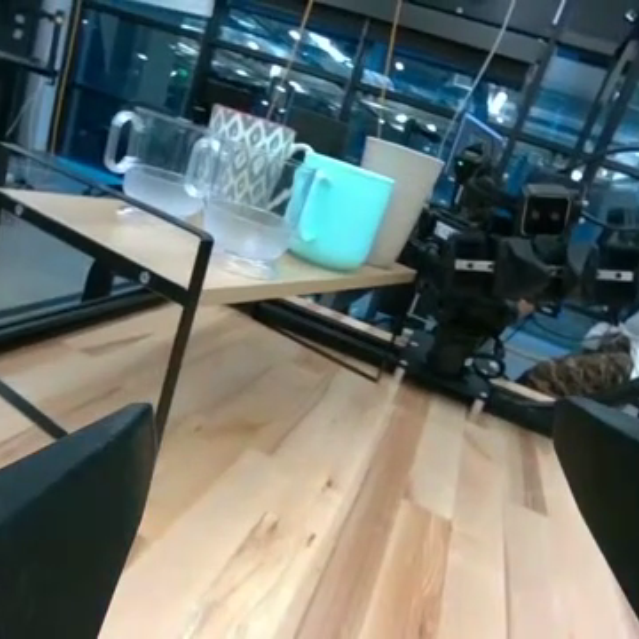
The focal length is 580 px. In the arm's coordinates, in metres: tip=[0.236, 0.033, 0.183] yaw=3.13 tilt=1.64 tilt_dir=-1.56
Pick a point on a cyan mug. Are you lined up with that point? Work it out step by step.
Cyan mug: at (348, 196)
Spot straight below the gripper: below the picture
Gap right in the picture ≈ 0.021 m
Gap up in the picture ≈ 0.403 m
Picture right, in the arm's axes = (cos(yaw), sin(yaw)) = (cos(3.13), sin(3.13)) = (-1.000, 0.012)
Picture up, in the arm's axes = (-sin(yaw), cos(yaw)) = (-0.012, -1.000)
Move = gap right × picture right + gap up × picture up = 0.021 × (-1.000, 0.012) + 0.403 × (-0.012, -1.000) = (-0.026, -0.403) m
New position = tip + move = (0.236, 0.033) + (-0.026, -0.403) = (0.210, -0.370) m
Length of the move = √((-0.026)² + (-0.403)²) = 0.404 m
Lined up (within 0.02 m)? 0.404 ≥ 0.02, so no
